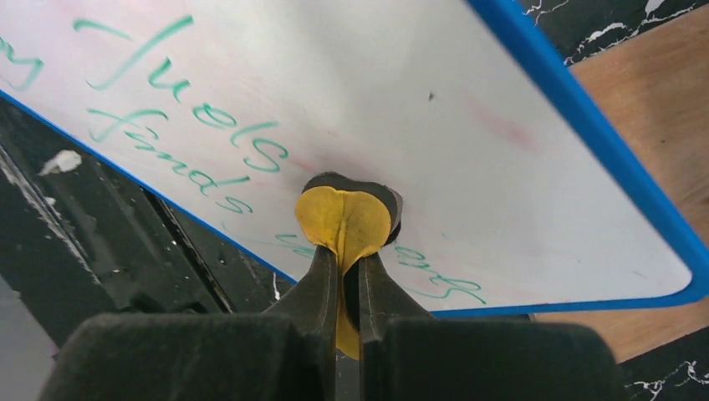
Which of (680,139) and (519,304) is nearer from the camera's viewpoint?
(519,304)

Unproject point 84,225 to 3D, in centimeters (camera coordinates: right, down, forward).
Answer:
(-19.1, 1.5, 25.4)

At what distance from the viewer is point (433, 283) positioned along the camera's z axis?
0.17 metres

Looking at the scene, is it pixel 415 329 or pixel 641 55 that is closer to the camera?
pixel 415 329

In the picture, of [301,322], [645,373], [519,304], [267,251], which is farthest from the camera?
[645,373]

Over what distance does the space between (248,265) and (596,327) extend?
10.35 inches

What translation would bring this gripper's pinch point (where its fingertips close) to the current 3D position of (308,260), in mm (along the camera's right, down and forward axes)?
(-19, 14, 57)

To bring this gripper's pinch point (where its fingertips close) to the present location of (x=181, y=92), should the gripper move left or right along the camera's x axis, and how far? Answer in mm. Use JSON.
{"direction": "left", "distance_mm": 58}

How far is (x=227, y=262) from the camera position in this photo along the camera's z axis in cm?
26.4

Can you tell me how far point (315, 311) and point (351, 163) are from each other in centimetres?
6.4

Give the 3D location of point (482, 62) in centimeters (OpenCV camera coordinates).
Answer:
(3.0, -3.4, 8.6)

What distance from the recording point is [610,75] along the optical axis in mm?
238

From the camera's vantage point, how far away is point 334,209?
0.12m

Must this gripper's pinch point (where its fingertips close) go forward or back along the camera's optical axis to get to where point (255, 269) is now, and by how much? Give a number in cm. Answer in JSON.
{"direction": "forward", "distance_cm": 11.5}

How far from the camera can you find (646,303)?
0.13 metres

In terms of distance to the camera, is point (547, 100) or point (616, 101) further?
point (616, 101)

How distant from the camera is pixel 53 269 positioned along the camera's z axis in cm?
25.5

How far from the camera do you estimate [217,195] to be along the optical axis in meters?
0.19

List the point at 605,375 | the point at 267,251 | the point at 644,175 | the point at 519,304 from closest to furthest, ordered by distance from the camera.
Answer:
the point at 605,375 → the point at 644,175 → the point at 519,304 → the point at 267,251

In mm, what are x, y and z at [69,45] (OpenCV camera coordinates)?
(-110, -61, 138)

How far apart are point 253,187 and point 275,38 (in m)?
0.08

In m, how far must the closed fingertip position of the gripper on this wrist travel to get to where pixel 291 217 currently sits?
0.04

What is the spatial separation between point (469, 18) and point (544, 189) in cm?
5.5

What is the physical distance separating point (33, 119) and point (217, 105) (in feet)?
0.65

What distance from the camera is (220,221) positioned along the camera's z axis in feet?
0.69

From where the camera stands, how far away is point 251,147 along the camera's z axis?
0.15m
